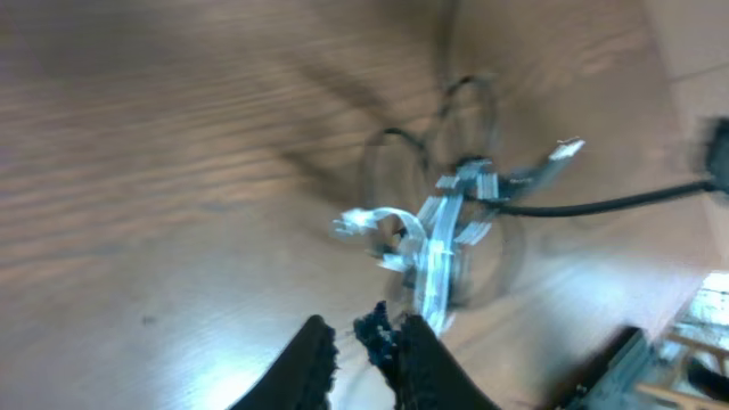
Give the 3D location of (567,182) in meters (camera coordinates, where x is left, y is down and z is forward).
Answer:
(-0.291, -0.033, 0.534)

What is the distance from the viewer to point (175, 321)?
0.293 meters

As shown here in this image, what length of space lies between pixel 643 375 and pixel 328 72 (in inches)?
24.44

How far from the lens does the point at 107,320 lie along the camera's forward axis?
10.74 inches

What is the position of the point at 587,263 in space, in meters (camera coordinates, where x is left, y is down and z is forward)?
(-0.322, 0.085, 0.539)

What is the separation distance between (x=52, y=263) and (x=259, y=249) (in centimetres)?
14.5

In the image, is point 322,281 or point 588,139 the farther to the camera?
point 588,139

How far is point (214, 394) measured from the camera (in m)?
0.301

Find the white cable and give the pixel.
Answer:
[439, 229]

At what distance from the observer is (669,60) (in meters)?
0.697

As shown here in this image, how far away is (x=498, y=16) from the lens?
1.636 ft

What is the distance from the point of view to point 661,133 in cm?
67.2

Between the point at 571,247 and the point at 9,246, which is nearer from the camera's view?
the point at 9,246

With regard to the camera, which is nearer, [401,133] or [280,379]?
[280,379]

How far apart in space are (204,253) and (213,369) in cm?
9.6

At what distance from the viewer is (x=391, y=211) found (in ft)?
1.294

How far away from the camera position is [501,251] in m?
0.462

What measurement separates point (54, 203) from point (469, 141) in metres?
0.407
